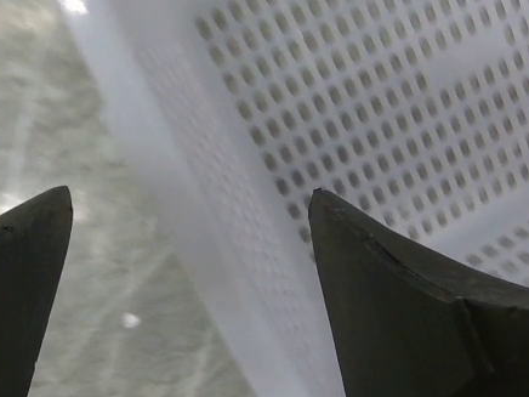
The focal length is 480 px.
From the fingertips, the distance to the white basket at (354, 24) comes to 6 inches.
